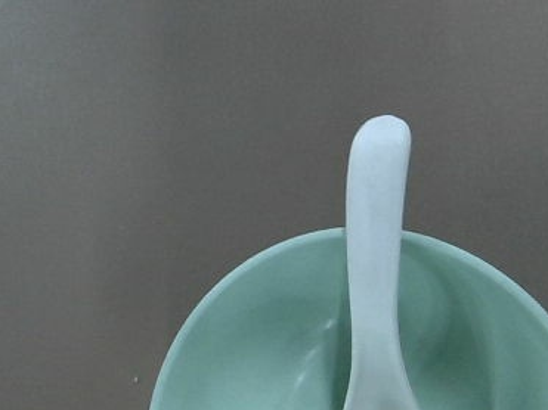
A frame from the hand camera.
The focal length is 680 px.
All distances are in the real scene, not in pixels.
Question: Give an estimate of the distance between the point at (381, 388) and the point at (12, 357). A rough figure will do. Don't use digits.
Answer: One hundred seventy-seven millimetres.

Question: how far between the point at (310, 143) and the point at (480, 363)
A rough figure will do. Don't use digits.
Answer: One hundred nine millimetres.

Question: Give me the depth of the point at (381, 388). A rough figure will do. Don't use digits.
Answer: Two hundred twenty-three millimetres.

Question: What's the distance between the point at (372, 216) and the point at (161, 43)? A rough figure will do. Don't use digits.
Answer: One hundred fifty-nine millimetres.

